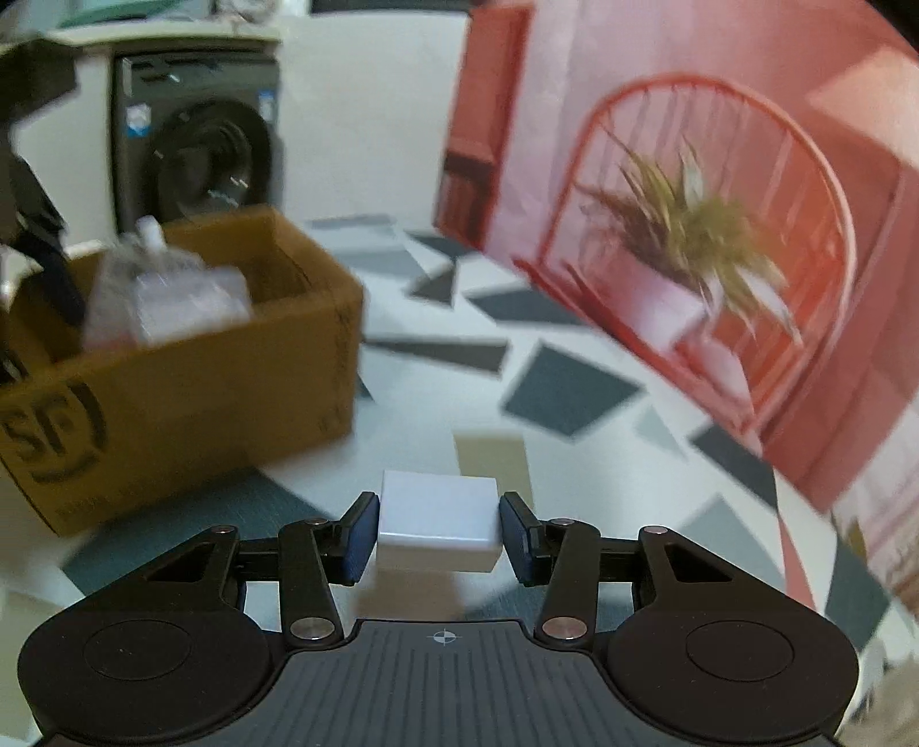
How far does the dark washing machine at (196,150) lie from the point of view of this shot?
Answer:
About 0.982 m
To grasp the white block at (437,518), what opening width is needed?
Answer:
About 0.036 m
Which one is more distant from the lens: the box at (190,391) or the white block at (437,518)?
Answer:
The box
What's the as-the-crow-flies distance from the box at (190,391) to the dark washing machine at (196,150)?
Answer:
About 1.271 m
